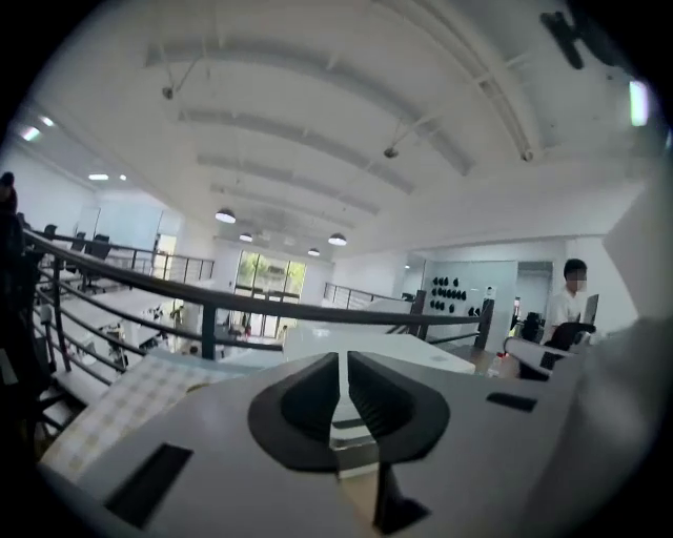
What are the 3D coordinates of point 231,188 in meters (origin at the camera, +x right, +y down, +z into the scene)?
(-3.417, -2.646, 4.146)

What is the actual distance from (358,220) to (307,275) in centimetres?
311.1

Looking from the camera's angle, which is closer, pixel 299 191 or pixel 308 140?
pixel 308 140

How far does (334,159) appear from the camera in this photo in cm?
297.1

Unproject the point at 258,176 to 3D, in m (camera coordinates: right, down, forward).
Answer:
(-2.088, -2.468, 3.465)

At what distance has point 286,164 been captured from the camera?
3324 mm

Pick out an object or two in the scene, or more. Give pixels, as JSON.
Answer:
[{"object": "seated person", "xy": [568, 306]}]

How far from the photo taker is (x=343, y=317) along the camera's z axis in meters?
0.875

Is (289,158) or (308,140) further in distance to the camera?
(289,158)

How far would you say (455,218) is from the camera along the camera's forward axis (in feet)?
7.980

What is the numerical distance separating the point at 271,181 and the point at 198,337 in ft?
14.555

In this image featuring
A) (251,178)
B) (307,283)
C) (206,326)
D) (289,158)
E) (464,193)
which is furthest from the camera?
(307,283)

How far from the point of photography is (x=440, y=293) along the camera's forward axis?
422.0 centimetres

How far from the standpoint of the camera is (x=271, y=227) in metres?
6.151

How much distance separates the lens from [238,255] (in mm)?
6023

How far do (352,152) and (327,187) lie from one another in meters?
1.476

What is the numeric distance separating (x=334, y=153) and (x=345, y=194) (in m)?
1.590

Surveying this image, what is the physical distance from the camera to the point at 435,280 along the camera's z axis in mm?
4430
